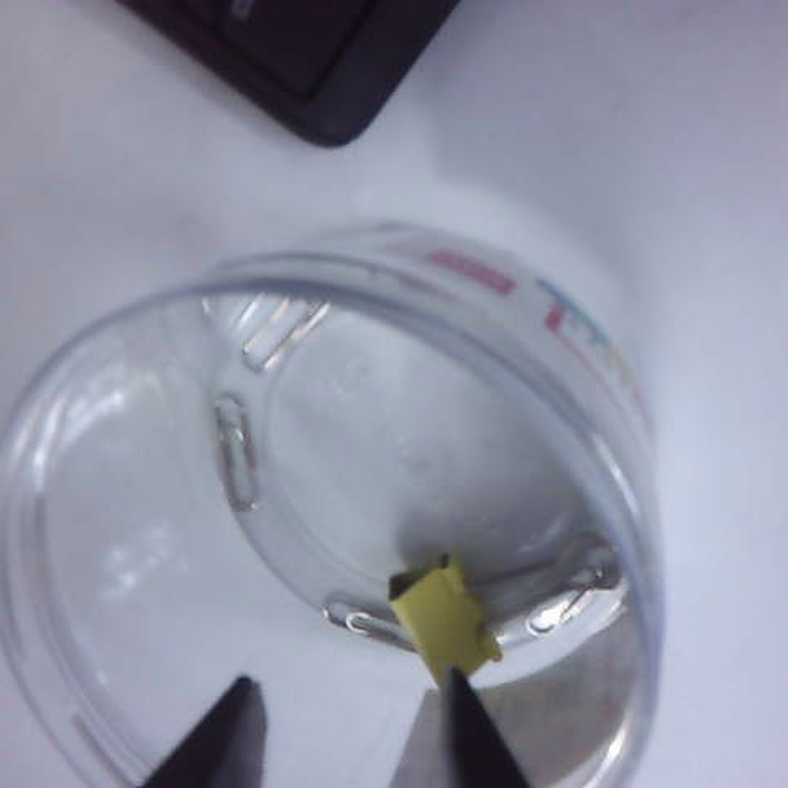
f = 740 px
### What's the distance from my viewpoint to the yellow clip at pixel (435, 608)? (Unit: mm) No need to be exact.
157 mm

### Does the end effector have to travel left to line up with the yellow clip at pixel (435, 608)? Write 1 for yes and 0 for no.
0

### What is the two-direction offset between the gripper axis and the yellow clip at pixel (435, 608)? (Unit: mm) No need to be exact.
11 mm to the right, then 36 mm down

